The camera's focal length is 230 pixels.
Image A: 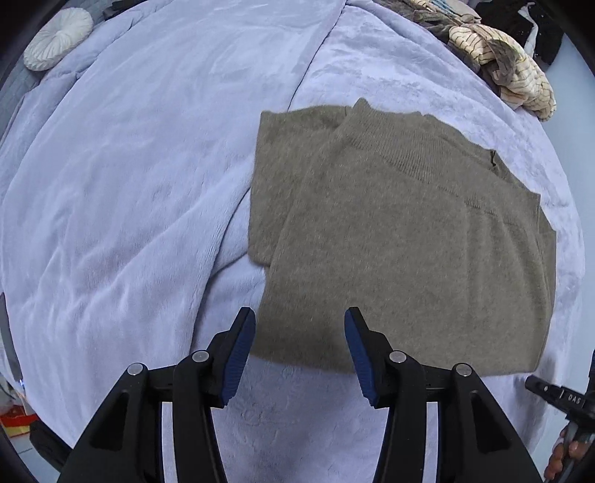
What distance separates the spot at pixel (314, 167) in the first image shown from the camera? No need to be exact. 20 cm
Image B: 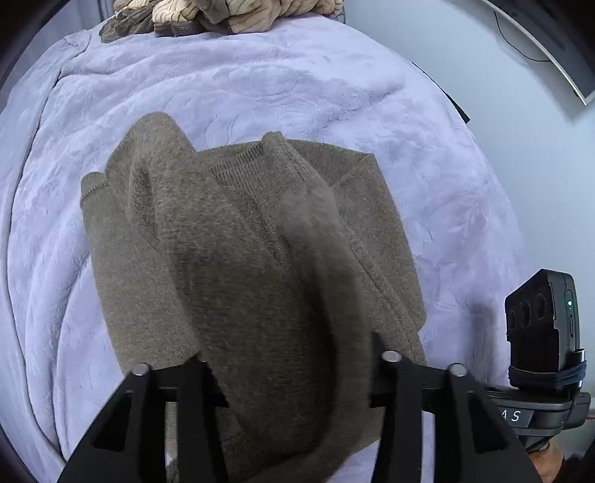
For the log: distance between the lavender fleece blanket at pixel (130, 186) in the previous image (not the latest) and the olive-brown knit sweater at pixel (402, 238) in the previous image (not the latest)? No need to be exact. 29 cm
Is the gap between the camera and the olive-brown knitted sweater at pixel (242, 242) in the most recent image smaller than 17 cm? yes
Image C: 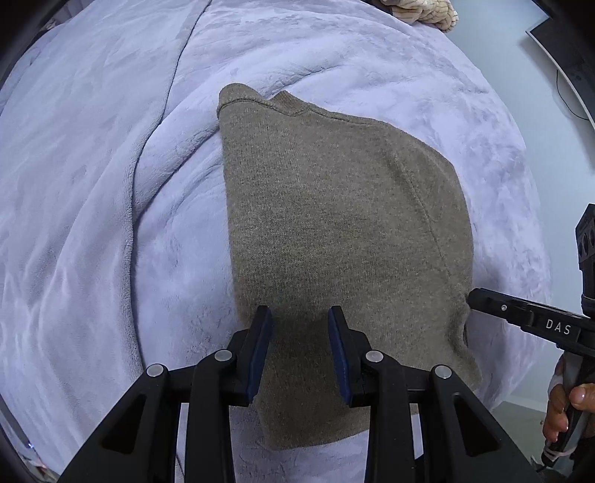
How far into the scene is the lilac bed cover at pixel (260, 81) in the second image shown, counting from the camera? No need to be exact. 17 cm
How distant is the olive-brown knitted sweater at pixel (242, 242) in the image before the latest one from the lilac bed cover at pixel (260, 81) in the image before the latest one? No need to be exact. 18 cm
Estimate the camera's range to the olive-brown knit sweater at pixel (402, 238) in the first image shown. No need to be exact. 19 cm
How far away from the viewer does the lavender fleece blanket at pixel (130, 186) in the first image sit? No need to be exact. 20 cm
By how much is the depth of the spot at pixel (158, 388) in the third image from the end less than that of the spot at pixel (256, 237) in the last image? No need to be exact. 9 cm
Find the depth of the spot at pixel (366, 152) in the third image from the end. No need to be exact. 21 cm
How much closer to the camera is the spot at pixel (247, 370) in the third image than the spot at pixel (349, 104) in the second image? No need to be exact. 11 cm
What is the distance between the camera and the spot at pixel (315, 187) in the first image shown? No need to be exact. 20 cm
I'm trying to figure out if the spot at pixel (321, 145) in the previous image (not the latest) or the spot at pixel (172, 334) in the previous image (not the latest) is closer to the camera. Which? the spot at pixel (172, 334) in the previous image (not the latest)
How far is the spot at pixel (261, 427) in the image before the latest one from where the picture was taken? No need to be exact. 7 cm
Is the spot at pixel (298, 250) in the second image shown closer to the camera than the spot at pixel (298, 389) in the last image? yes
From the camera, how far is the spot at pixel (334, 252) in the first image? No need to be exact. 19 cm
